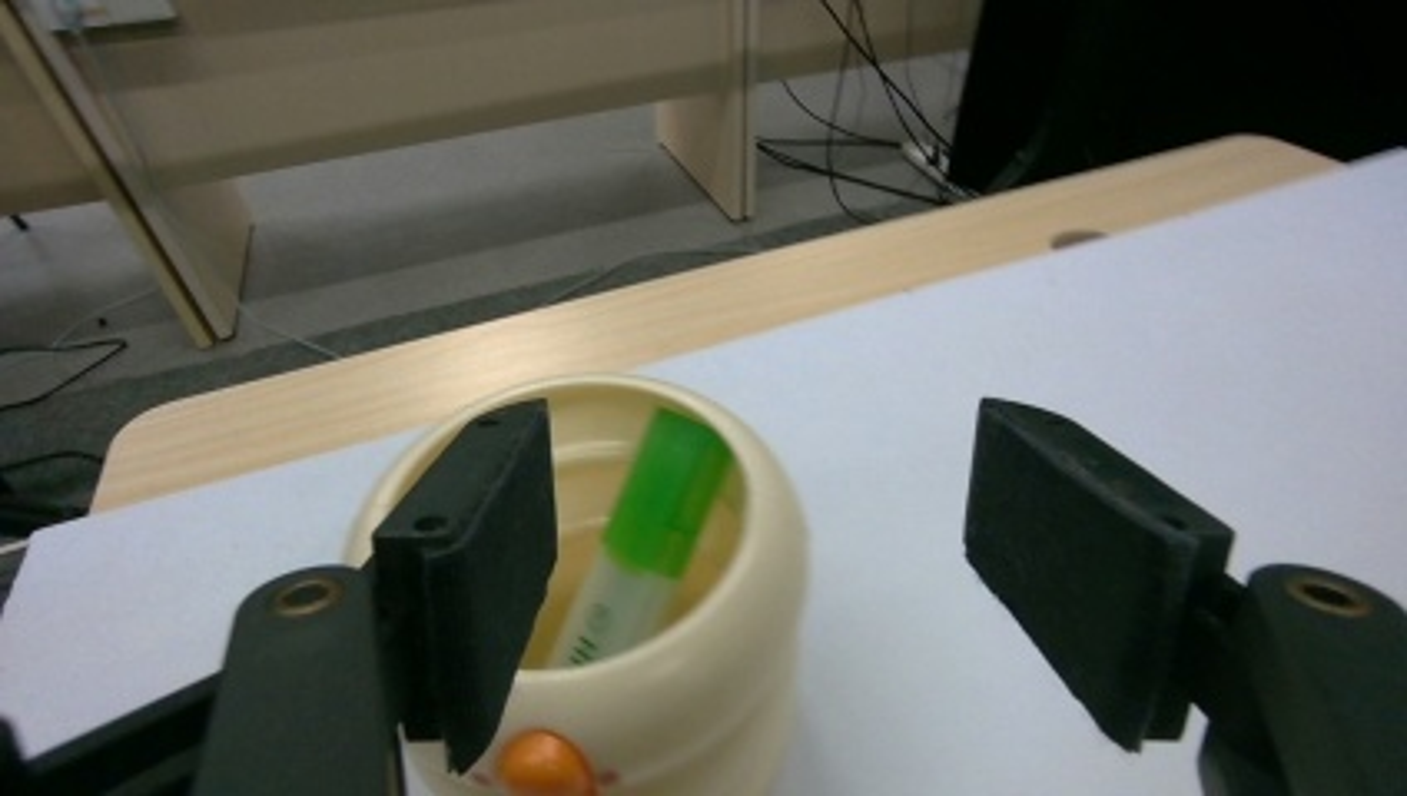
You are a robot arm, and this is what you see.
Operator: How broad is the green cap? Round it.
Robot: 2cm
Operator: Before I go further, how long is the green cap? Round it.
Robot: 4cm
Operator: Say which is nearer to the lens: the green cap or the cream round pot.
Robot: the cream round pot
